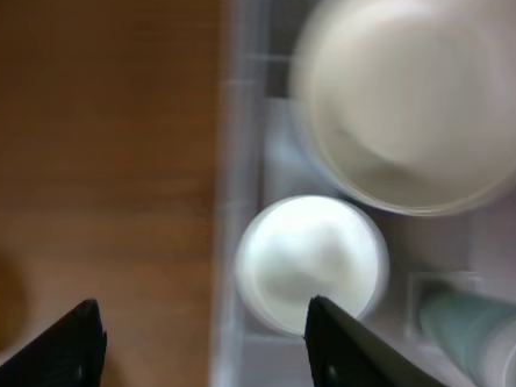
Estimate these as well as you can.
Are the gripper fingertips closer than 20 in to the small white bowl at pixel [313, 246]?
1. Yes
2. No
1.
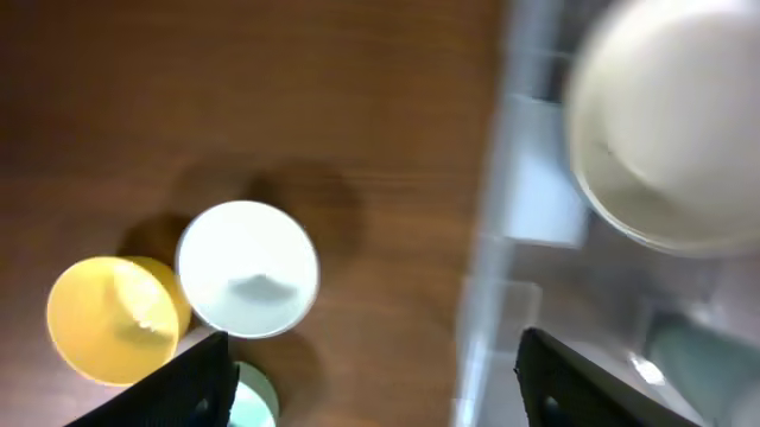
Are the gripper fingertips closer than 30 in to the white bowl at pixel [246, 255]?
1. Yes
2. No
1.
